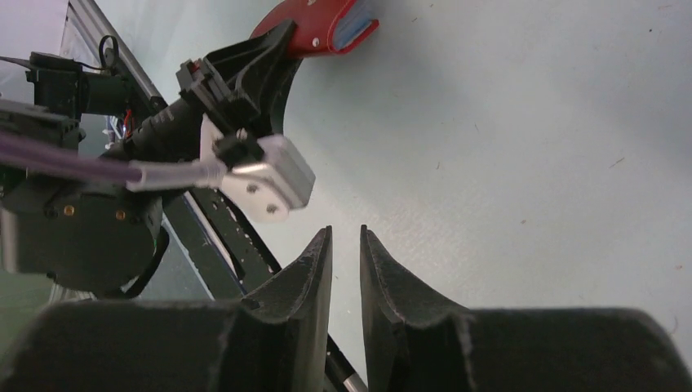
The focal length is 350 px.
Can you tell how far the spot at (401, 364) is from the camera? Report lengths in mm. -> About 52mm.
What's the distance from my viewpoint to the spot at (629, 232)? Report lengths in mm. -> About 217mm.
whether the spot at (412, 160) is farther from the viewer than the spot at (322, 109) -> No.
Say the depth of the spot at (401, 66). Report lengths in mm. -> About 295mm.
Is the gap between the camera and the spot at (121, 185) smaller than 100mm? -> No.
